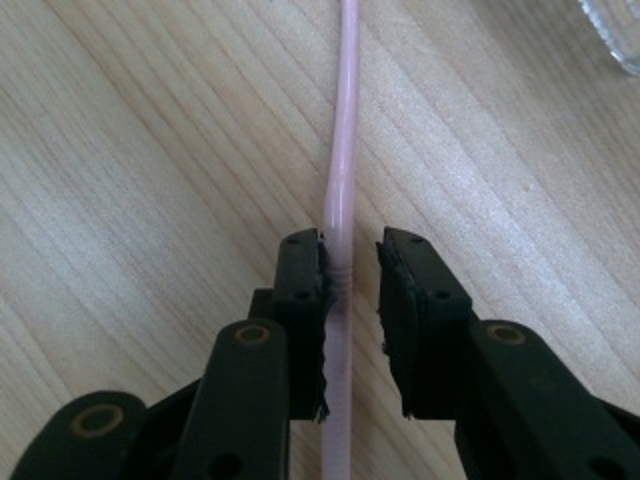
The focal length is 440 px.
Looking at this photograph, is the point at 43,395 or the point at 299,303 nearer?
the point at 299,303

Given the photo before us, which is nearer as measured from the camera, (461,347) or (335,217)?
(461,347)

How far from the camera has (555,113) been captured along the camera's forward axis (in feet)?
0.378

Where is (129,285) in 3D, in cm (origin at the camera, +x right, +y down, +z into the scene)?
(-5.6, 1.3, 12.6)

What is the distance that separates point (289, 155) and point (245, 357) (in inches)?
2.74

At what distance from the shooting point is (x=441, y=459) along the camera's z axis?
0.125 meters

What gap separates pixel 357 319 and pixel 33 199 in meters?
0.100

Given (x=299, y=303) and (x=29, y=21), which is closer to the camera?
(x=299, y=303)

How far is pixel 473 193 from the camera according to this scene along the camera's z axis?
4.64 inches

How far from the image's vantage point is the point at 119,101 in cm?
12.2

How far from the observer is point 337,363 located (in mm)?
109

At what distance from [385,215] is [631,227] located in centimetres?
6.5

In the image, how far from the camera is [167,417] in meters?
0.062

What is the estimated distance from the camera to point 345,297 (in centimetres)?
10.0

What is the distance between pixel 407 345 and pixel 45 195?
0.366ft

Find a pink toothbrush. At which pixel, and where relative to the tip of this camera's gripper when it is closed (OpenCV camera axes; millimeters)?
(343, 151), offset (-1, -30, 5)

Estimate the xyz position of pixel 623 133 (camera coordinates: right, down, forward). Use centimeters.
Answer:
(8.0, -2.8, 11.4)

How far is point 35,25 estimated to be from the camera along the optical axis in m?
0.121
